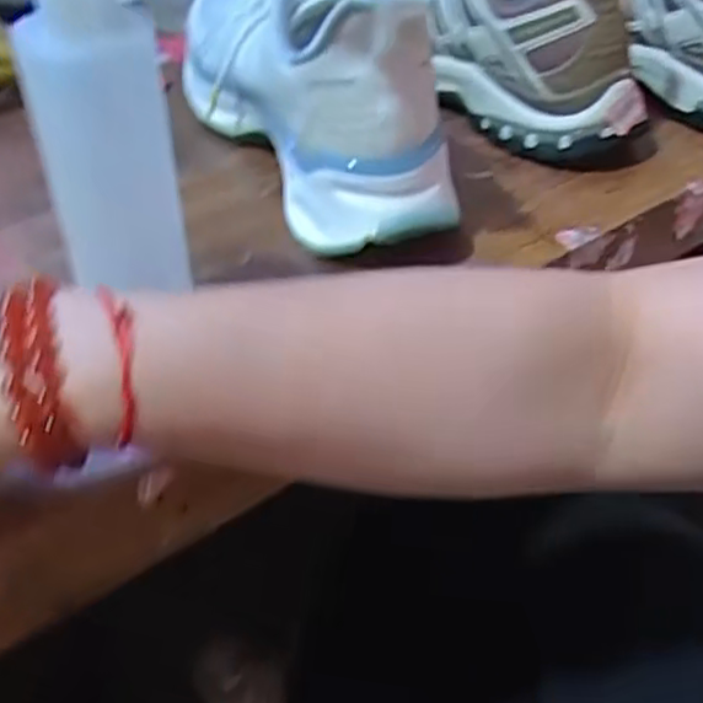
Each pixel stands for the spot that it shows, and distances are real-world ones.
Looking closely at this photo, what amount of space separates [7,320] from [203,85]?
317mm

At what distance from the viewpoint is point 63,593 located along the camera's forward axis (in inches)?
12.71

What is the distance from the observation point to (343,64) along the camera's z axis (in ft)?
1.249

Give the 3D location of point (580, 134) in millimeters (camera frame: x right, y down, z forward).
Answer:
(139, -131, 498)

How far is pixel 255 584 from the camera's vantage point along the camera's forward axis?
2.578 ft

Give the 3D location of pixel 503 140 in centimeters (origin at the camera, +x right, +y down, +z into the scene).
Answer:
(9.7, -13.4, 52.7)

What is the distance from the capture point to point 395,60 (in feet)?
1.219

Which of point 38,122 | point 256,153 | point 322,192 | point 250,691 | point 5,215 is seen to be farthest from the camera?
point 250,691

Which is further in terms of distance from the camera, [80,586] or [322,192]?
[322,192]

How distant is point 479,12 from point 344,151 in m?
0.169

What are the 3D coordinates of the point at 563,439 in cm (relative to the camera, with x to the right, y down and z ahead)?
(8.0, 3.3, 30.5)

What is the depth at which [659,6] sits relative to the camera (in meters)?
0.546

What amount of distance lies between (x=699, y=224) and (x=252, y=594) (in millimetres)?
524

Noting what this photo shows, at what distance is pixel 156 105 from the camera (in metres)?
0.308

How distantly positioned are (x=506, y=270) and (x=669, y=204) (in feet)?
0.725

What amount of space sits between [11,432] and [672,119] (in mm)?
476

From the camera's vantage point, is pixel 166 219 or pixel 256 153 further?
pixel 256 153

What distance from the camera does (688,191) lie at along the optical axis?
498 millimetres

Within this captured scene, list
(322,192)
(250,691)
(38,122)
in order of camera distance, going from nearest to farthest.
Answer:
(38,122) → (322,192) → (250,691)

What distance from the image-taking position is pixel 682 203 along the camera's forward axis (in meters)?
0.501

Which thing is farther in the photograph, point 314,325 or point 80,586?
point 80,586

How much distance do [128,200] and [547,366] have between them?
0.567 feet

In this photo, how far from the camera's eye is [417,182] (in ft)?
1.338
